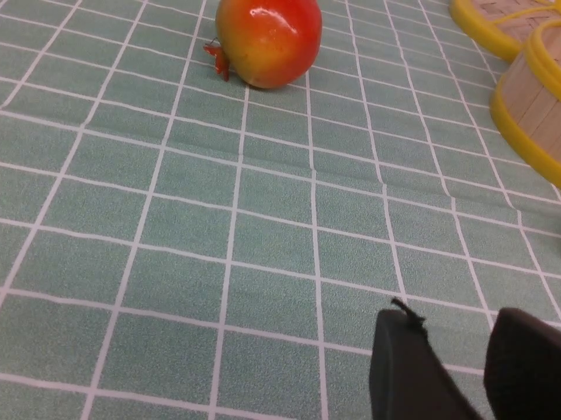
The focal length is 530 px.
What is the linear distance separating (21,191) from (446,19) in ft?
1.70

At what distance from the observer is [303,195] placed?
31.7 cm

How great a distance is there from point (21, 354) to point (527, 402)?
0.579 ft

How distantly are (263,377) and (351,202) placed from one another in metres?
0.14

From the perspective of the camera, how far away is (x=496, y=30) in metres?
0.57

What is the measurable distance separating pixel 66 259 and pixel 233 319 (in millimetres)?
81

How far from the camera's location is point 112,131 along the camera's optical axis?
0.31 meters

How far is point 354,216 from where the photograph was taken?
317 millimetres

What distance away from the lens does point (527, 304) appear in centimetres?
30.3

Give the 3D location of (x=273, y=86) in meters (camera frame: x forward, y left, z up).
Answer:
(0.387, 0.005, 0.090)

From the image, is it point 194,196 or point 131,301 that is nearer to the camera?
point 131,301

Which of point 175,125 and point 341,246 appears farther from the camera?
point 175,125

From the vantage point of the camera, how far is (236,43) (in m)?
0.36

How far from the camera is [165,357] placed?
0.22 meters

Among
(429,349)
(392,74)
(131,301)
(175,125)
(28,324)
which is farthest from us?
(392,74)

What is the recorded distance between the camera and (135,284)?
0.777 feet

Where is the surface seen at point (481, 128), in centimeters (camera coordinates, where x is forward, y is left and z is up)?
(44.3, -16.3, 6.7)

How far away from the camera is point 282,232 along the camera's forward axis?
290 millimetres

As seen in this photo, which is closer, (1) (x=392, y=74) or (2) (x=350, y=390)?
(2) (x=350, y=390)

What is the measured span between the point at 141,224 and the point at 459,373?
170 mm

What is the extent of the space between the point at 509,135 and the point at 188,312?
1.044 feet

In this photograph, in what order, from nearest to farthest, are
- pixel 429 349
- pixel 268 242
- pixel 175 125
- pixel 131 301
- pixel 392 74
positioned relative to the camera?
pixel 429 349, pixel 131 301, pixel 268 242, pixel 175 125, pixel 392 74

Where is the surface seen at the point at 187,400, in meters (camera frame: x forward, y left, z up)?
(0.205, 0.037, -0.075)
